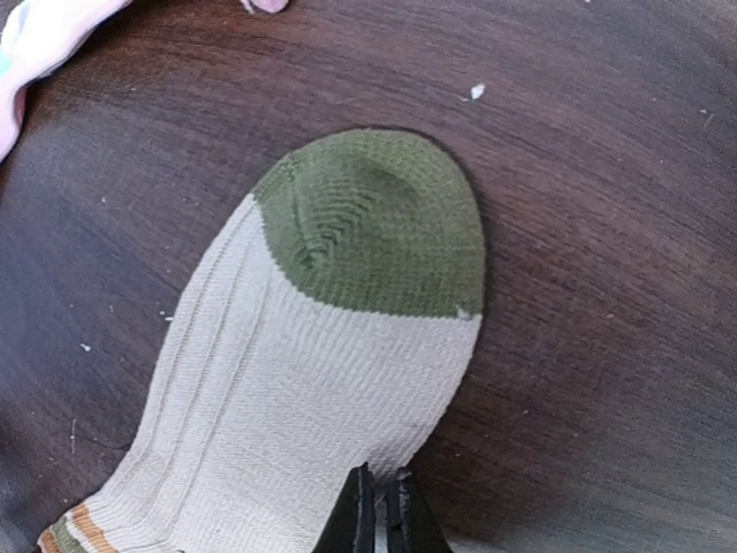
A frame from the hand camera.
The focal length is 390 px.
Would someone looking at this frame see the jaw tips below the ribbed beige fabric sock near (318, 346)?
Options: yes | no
yes
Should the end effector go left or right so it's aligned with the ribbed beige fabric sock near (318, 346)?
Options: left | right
left
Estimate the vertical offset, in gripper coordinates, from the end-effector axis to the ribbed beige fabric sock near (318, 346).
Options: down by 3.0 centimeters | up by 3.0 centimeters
up by 3.0 centimeters
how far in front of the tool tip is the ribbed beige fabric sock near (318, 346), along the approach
2.1 centimeters
